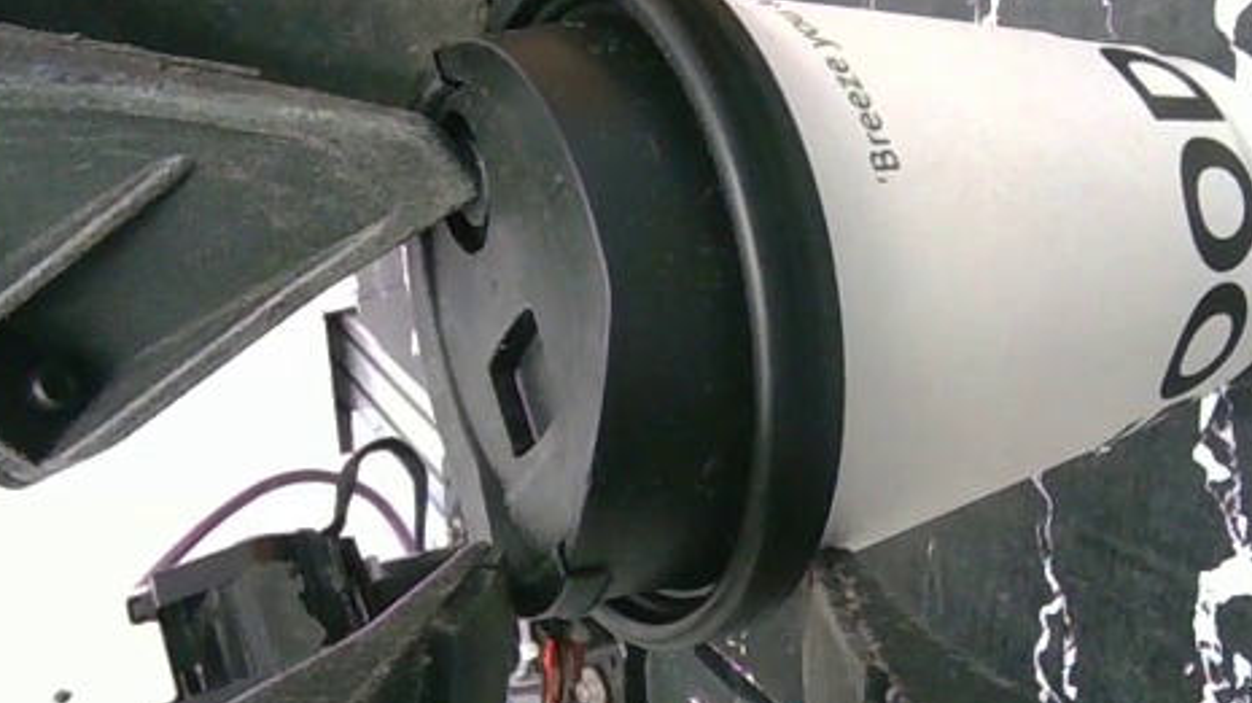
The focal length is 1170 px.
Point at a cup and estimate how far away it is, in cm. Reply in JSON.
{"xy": [862, 251], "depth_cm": 13.0}
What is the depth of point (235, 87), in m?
0.141
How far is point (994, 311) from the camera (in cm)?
14.1
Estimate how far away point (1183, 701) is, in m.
0.219
